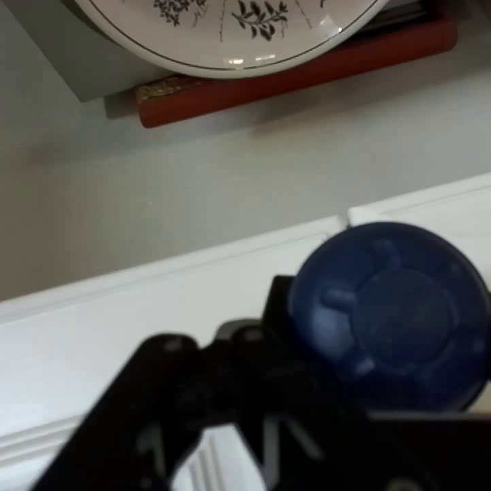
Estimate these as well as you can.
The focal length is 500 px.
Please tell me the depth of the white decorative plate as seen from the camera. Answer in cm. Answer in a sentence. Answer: It's roughly 54 cm from the lens.
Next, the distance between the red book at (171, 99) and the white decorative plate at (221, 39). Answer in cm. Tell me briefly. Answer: Best guess: 14 cm.
